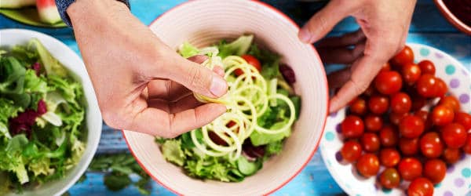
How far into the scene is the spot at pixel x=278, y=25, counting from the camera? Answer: 80.4 centimeters
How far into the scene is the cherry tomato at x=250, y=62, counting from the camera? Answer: 83.5 centimeters
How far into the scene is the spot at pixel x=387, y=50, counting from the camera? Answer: 80.6 centimeters
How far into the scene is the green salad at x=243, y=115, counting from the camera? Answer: 81.3 centimeters
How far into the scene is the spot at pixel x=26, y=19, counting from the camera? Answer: 85.9 centimeters
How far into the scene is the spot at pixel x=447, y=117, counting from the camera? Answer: 86.0 centimeters
